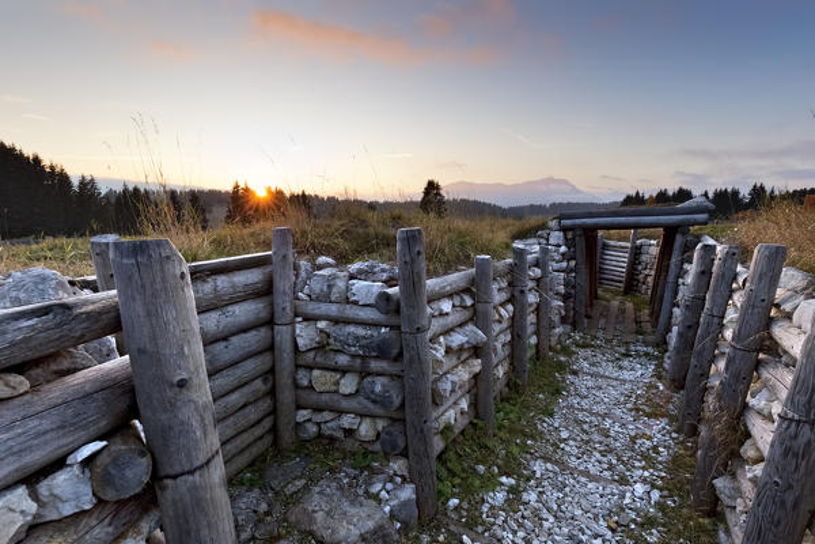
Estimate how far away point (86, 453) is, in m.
1.473
